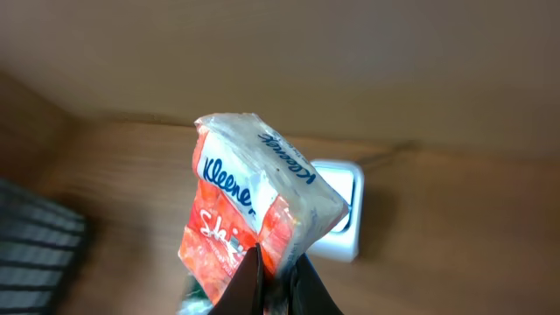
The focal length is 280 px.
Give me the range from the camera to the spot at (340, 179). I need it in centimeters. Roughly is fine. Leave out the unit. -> 39
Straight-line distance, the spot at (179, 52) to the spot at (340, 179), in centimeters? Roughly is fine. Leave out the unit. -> 30
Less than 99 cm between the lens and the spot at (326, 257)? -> yes
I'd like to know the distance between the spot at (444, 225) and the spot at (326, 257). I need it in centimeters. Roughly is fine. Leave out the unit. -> 18
